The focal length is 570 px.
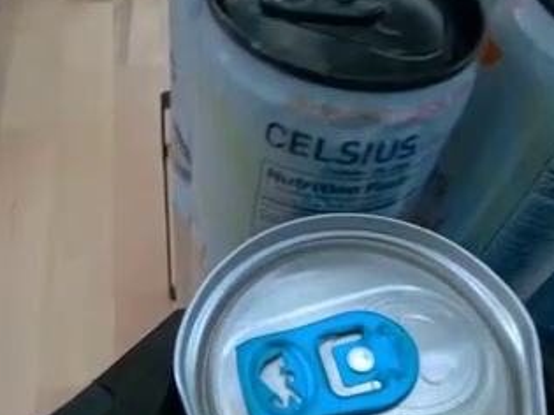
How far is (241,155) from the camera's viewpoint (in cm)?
11.3

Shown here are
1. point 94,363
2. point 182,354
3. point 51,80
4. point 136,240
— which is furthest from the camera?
point 51,80

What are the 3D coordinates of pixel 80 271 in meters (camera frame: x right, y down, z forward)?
(-0.139, 0.046, 0.404)

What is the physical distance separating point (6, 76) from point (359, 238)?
0.516 meters

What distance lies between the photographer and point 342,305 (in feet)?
0.295

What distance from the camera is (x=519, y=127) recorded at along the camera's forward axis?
132mm

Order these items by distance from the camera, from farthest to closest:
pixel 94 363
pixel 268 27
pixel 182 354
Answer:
pixel 94 363, pixel 268 27, pixel 182 354

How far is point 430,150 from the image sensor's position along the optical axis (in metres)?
0.113

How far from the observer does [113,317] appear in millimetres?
384

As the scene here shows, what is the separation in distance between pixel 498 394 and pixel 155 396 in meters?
0.049

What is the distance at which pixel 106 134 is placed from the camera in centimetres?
49.3

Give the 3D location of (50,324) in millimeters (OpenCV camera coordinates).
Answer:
(-150, 78, 375)

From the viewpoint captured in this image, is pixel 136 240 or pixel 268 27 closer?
pixel 268 27

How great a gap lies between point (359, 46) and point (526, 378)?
0.062 meters

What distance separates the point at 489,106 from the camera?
13.9cm

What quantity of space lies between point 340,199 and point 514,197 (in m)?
0.055

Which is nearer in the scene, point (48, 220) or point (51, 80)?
point (48, 220)

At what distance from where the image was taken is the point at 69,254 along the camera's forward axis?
41.2 centimetres

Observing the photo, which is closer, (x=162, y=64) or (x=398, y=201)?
(x=398, y=201)

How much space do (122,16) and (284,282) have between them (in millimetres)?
578

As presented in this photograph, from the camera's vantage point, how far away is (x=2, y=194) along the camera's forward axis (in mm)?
439

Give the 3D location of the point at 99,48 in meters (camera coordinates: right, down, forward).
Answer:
(-0.173, -0.154, 0.568)

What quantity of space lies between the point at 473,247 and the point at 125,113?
0.412m
